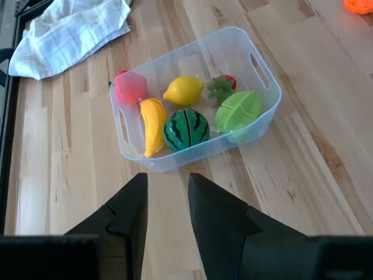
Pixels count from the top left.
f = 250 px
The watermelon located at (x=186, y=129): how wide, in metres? Approximately 0.059 m.
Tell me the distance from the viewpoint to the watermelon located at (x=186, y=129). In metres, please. 0.326 m from the camera.
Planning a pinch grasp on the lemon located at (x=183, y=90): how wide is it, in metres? Something like 0.046 m.
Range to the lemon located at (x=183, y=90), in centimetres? It's roughly 35.7 cm from the lens.
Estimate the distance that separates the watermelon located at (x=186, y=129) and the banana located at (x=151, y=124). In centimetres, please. Somewhere around 5.2 cm.
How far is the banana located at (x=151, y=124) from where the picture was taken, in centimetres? Looks like 35.2 cm.
